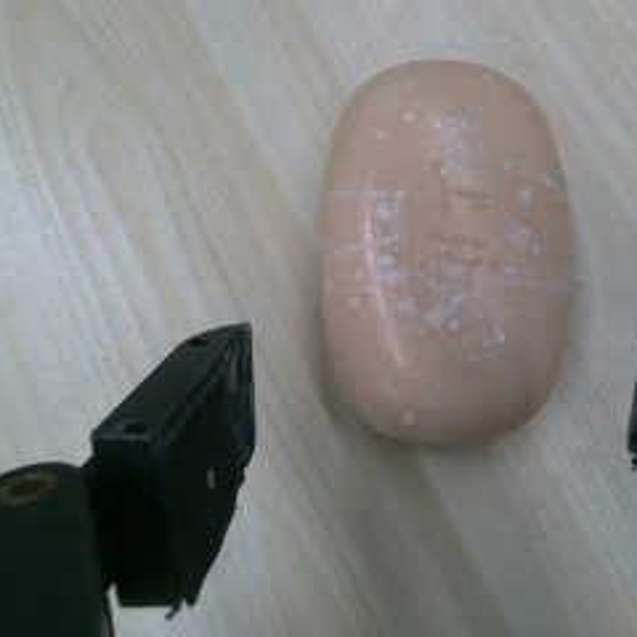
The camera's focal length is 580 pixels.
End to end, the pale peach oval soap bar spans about 0.09 metres.
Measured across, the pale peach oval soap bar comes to 0.06 metres.
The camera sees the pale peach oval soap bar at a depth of 0.13 metres.
